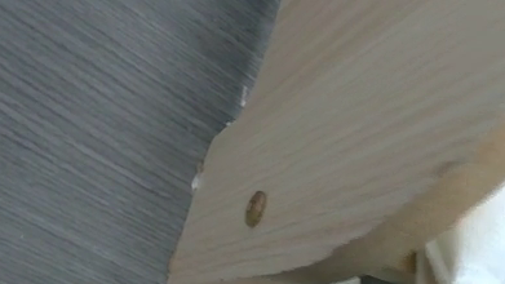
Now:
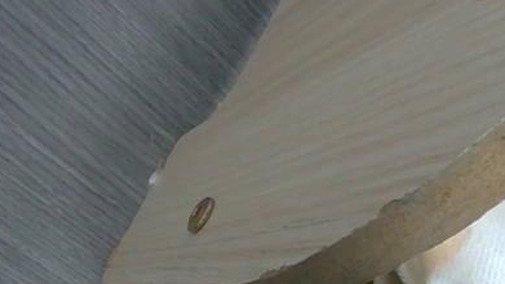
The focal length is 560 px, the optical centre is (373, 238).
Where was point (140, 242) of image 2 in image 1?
[199, 224]
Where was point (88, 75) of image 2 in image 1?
[122, 80]
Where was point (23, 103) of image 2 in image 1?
[70, 116]
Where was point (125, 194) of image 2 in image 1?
[175, 185]
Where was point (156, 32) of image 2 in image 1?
[176, 29]
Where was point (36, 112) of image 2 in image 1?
[83, 122]
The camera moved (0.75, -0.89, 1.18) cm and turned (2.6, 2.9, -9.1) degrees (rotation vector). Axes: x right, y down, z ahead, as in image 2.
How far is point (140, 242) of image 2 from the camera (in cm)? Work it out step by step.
Same point in image 1: (199, 224)
Lens distortion: small
Without the rotation = (199, 224) rotated by (-2.6, -2.9, 9.1) degrees = (170, 219)
Shift in x = 170 - 140 = 30 px
Pixels from centre = 170 - 373 = -203 px
Depth = (focal length * move right - pixels from centre * move ahead) / shift = (560 * 0.75 - (-203) * 1.18) / 30 = (420 - (-239.54)) / 30 = 659.54 / 30 = 22.0 cm
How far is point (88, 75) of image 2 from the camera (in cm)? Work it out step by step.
Same point in image 1: (122, 80)
Lens distortion: small
Without the rotation = (122, 80) rotated by (-2.6, -2.9, 9.1) degrees = (118, 64)
Shift in x = 118 - 88 = 30 px
Pixels from centre = 118 - 373 = -255 px
Depth = (focal length * move right - pixels from centre * move ahead) / shift = (560 * 0.75 - (-255) * 1.18) / 30 = (420 - (-300.9)) / 30 = 720.9 / 30 = 24.0 cm
